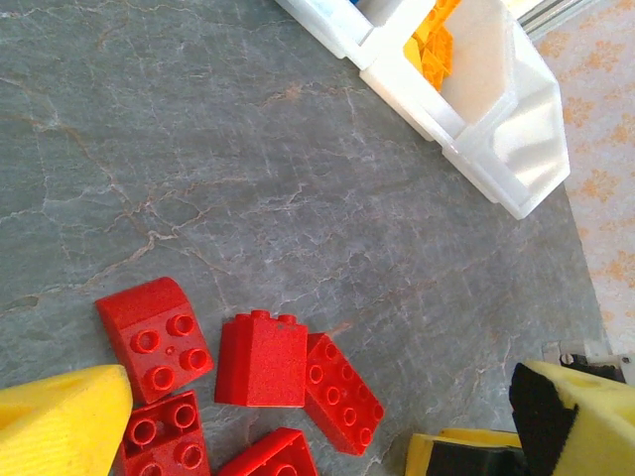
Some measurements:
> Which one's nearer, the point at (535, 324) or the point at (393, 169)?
The point at (393, 169)
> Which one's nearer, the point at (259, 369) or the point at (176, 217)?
The point at (259, 369)
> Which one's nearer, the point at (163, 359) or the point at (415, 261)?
The point at (163, 359)
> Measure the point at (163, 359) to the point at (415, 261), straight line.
0.219 m
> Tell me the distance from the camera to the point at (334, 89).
0.314 m
